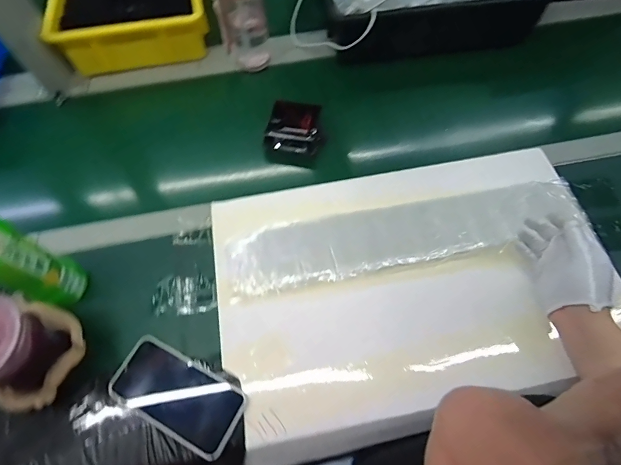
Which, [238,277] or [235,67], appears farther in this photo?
[235,67]

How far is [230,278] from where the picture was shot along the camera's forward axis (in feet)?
1.63

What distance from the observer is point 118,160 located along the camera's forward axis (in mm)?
822

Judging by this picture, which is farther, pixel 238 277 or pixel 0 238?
pixel 238 277

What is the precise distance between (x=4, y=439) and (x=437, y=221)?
0.60 metres

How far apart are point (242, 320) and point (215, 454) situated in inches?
5.85

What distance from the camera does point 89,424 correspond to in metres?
0.42

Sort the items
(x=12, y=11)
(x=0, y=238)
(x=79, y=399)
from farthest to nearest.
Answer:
(x=12, y=11), (x=79, y=399), (x=0, y=238)

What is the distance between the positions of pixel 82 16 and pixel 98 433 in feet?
2.75

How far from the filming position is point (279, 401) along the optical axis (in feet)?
1.42

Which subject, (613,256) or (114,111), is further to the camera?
(114,111)

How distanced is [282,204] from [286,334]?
0.21 meters

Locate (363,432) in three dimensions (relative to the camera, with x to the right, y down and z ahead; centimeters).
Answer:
(6.4, 24.0, 43.5)

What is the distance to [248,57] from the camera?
70.3cm

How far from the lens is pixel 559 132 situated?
769mm

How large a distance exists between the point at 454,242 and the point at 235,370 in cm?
33.4

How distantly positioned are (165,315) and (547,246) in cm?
50.2

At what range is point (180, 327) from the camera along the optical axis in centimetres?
47.5

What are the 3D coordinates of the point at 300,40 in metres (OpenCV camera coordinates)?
(-0.019, -0.379, 0.713)

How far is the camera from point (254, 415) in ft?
1.40

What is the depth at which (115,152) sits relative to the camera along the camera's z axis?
31.75 inches

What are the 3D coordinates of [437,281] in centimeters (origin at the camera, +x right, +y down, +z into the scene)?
(17.8, 6.9, 50.9)

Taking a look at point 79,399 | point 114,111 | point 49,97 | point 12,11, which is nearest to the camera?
point 79,399
